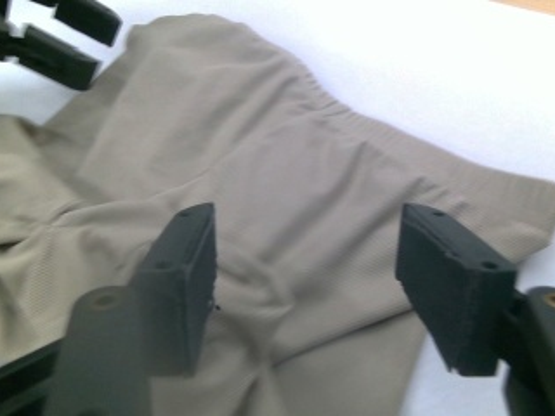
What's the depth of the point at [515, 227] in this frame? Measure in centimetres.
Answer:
18.8 centimetres or so.
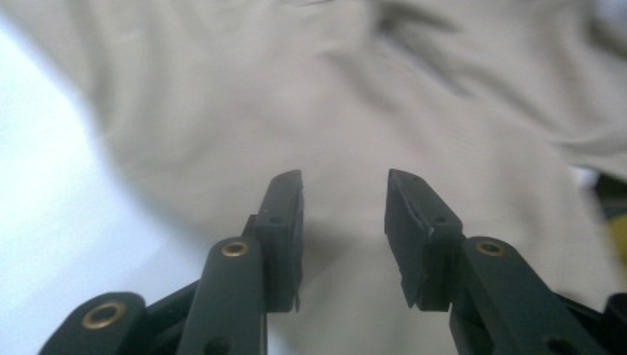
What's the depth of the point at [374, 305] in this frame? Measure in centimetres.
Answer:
13.5 centimetres or so.
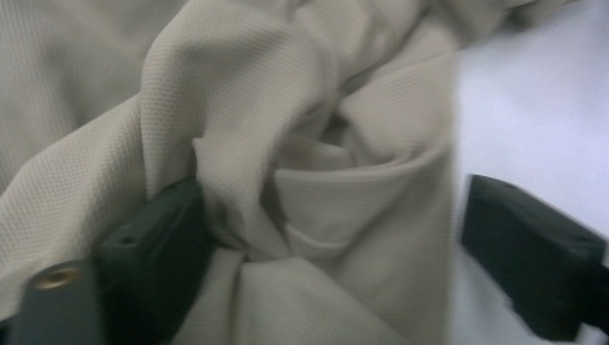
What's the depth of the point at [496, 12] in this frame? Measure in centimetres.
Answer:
14.6 centimetres or so.
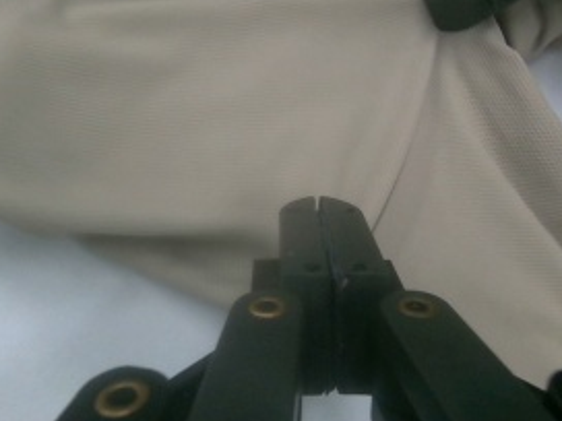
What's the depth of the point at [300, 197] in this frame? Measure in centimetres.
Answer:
11.8 centimetres or so.
